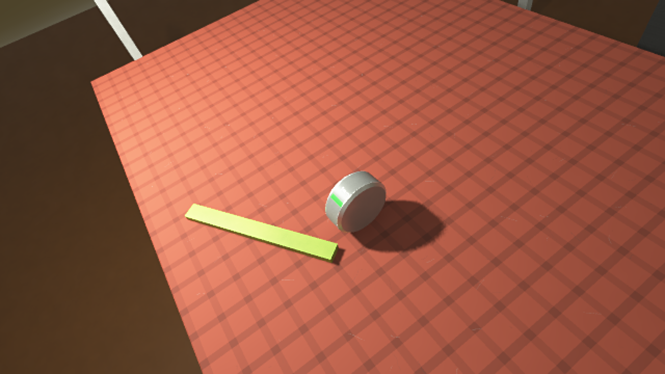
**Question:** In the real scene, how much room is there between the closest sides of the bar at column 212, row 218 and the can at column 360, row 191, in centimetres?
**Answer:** 1.8 centimeters

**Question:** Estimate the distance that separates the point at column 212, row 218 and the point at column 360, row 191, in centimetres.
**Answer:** 25.3 centimeters

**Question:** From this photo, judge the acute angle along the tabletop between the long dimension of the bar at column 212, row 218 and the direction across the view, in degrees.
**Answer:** 23 deg

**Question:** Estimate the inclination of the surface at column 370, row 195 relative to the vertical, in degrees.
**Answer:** 0 deg

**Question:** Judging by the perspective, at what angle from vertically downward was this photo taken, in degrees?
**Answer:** 40 deg

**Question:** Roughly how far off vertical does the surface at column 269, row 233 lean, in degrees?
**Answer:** 90 deg

